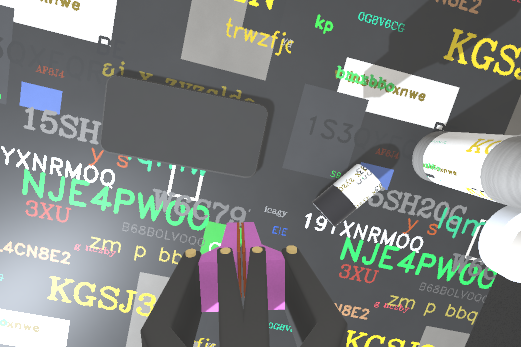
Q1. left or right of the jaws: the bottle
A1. right

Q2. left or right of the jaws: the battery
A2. right

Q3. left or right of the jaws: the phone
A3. left

